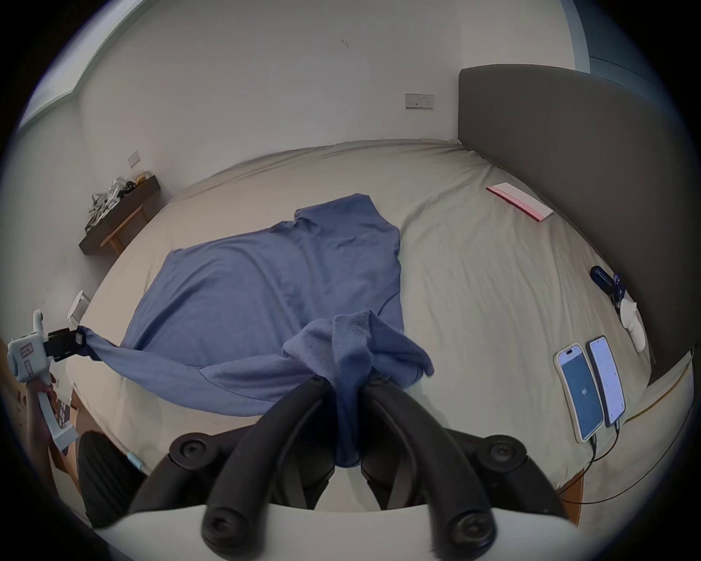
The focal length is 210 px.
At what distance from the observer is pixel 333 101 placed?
34.97 inches

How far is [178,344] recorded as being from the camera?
0.282m

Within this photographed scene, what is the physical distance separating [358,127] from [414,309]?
1.195m

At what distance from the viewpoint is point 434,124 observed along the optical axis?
965mm

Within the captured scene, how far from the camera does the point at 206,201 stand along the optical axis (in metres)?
0.774

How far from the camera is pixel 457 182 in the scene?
0.565 m

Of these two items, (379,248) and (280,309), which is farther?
(379,248)

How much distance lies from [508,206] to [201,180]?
179.7 cm

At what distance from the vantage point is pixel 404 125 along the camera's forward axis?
99.0 centimetres

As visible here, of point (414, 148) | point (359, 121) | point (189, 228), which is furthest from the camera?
point (359, 121)

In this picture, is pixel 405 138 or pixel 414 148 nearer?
pixel 414 148

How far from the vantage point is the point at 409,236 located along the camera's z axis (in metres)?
0.397

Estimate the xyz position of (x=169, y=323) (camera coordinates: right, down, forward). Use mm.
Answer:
(-377, 89, 318)

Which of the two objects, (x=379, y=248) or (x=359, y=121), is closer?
(x=379, y=248)

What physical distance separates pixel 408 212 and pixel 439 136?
1026 mm

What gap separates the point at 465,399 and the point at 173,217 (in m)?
1.257

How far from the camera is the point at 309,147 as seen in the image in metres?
1.094

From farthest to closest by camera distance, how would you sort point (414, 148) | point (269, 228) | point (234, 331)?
1. point (414, 148)
2. point (269, 228)
3. point (234, 331)

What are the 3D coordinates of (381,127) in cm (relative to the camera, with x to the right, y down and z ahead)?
(18.5, -91.4, 100.7)

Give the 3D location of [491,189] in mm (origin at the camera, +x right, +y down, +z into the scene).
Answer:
(453, -293, 522)

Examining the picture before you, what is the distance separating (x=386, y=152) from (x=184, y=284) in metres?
0.952

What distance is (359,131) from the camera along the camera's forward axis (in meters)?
1.030
